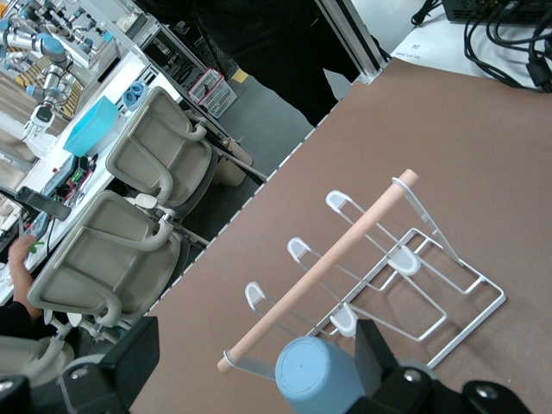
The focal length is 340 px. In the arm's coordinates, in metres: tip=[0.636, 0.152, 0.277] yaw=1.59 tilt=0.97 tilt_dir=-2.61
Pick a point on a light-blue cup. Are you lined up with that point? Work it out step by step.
Light-blue cup: at (316, 377)
Where the gripper would land if it went straight down: (429, 413)
Offset right in the image ≈ -0.039 m
Offset up in the image ≈ 0.012 m
Image right, in the arm's axes = (cos(yaw), sin(yaw)) = (cos(1.59), sin(1.59)) = (-0.019, 1.000)
Image up, in the arm's axes = (-sin(yaw), cos(yaw)) = (-1.000, -0.019)
Move = offset right × image right + offset up × image up = -0.039 × (-0.019, 1.000) + 0.012 × (-1.000, -0.019) = (-0.011, -0.039) m
New position = tip + move = (0.636, 0.152) + (-0.011, -0.039) = (0.625, 0.113) m
Length of the move = √((-0.011)² + (-0.039)²) = 0.041 m
Lined up (within 0.02 m)? 0.041 ≥ 0.02, so no
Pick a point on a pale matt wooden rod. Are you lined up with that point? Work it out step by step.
Pale matt wooden rod: at (393, 193)
Where the gripper would land if it went straight down: (429, 413)
Offset right in the image ≈ 0.065 m (measured parallel to the ground, though from here the point appears left of the landing spot)
Offset up in the image ≈ 0.137 m
Image right, in the arm's axes = (cos(yaw), sin(yaw)) = (cos(1.59), sin(1.59)) = (-0.019, 1.000)
Image up, in the arm's axes = (-sin(yaw), cos(yaw)) = (-1.000, -0.019)
Move = offset right × image right + offset up × image up = 0.065 × (-0.019, 1.000) + 0.137 × (-1.000, -0.019) = (-0.138, 0.062) m
New position = tip + move = (0.636, 0.152) + (-0.138, 0.062) = (0.498, 0.214) m
Length of the move = √((-0.138)² + 0.062²) = 0.151 m
Lined up (within 0.02 m)? 0.151 ≥ 0.02, so no
